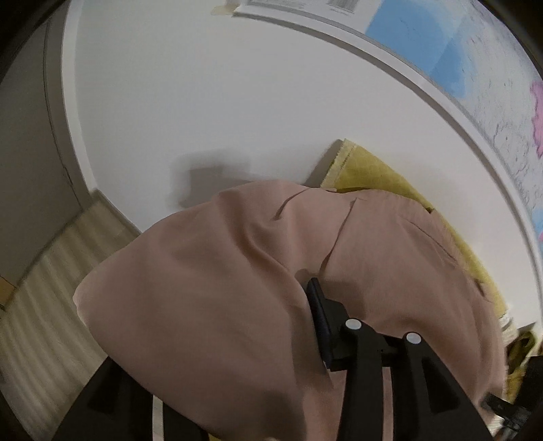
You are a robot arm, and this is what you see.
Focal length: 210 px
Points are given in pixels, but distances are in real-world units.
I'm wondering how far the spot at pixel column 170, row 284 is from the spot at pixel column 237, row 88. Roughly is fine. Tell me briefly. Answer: I'd say 10 in.
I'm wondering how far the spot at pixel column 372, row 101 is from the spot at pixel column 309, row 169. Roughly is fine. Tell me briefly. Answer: I'd say 4 in.
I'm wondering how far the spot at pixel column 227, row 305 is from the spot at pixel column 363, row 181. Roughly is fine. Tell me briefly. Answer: I'd say 7 in.
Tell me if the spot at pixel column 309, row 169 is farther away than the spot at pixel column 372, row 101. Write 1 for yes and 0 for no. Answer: 1
